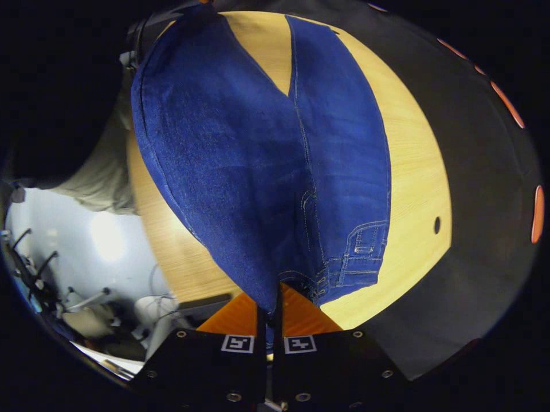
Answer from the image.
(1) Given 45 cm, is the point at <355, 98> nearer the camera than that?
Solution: yes
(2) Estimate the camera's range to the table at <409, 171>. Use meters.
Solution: about 0.273 m
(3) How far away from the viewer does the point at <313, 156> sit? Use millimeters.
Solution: about 196 mm
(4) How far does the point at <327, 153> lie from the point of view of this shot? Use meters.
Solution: about 0.199 m
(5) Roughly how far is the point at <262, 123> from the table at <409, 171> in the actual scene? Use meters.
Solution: about 0.289 m
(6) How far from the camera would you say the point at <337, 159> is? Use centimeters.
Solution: about 20.1 cm
